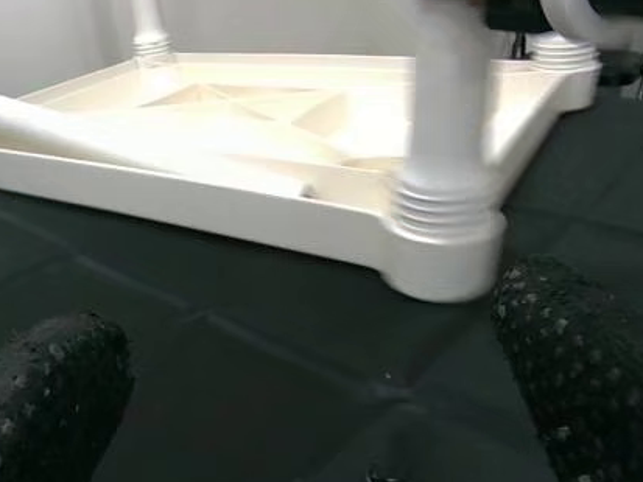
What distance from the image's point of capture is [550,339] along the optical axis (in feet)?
0.27

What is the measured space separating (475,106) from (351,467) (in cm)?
16.5

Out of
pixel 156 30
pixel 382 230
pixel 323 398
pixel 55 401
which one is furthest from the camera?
pixel 156 30

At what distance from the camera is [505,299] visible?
0.10 m

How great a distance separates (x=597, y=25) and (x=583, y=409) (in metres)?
0.20

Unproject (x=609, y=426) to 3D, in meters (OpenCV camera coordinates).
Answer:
(0.032, 0.021, 0.072)

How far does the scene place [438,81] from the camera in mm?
285

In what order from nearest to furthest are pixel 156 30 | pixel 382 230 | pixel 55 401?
pixel 55 401 → pixel 382 230 → pixel 156 30

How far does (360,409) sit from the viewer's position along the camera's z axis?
0.856 ft

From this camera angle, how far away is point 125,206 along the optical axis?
44.9 centimetres

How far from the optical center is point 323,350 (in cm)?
30.0

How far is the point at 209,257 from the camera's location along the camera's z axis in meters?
0.39

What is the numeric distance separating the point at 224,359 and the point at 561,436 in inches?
9.12

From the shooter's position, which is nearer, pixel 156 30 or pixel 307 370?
pixel 307 370

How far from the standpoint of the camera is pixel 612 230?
1.288ft

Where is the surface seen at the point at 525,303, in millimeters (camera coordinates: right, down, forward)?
(28, 9, 90)

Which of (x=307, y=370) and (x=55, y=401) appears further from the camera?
(x=307, y=370)

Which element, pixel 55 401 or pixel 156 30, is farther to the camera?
pixel 156 30

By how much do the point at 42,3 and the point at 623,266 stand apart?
2.345 feet

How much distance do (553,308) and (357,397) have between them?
0.635ft

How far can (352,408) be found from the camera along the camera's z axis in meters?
0.26

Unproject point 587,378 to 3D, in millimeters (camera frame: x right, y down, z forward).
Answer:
(31, 16, 76)

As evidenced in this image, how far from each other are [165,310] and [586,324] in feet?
0.95
